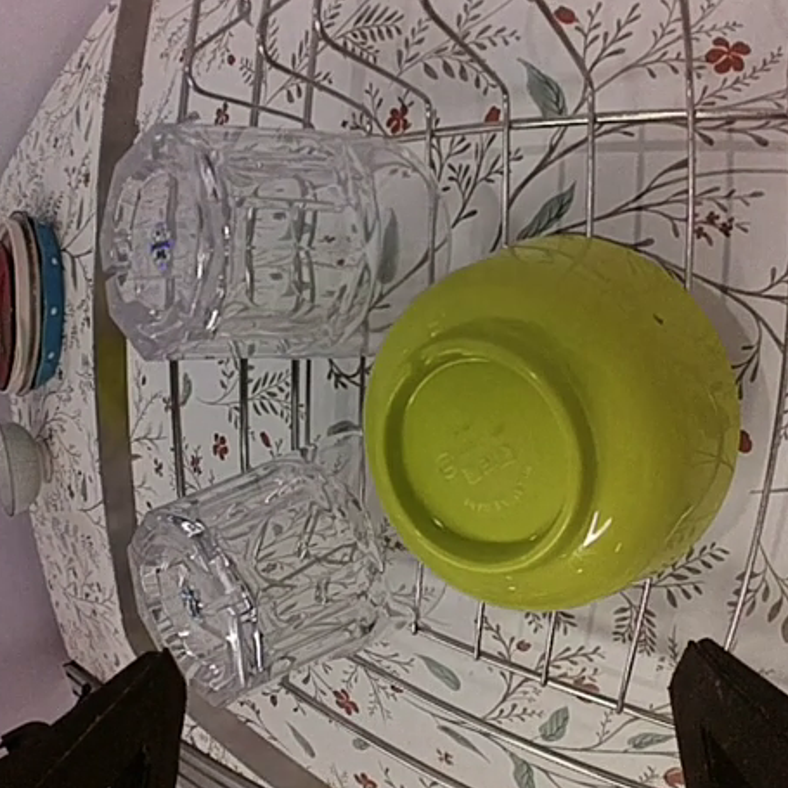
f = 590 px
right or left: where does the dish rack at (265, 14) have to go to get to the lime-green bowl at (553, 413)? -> Right.
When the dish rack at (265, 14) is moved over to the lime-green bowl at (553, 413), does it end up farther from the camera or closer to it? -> Closer.
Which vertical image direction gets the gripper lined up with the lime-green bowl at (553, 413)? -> Up.
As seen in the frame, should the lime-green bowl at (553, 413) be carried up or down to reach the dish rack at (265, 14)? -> Up.
